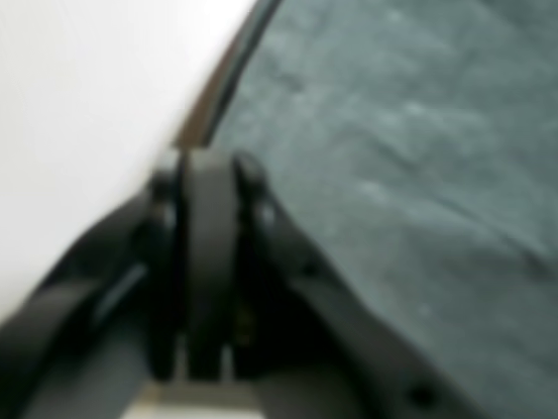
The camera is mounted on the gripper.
100 millimeters — is pixel (420, 388) closer than that to the camera?
yes
Tell me the distance from the camera to pixel (69, 274). Reply in plain English.
Depth: 80 millimeters.
How far apart, point to point, are pixel (335, 208) and pixel (450, 332)? Reply in plain English.
It comes to 55 millimeters.
Depth check: which is nearer the camera, pixel (214, 228) or pixel (291, 38)? Reply in plain English.
Pixel (214, 228), it seems.
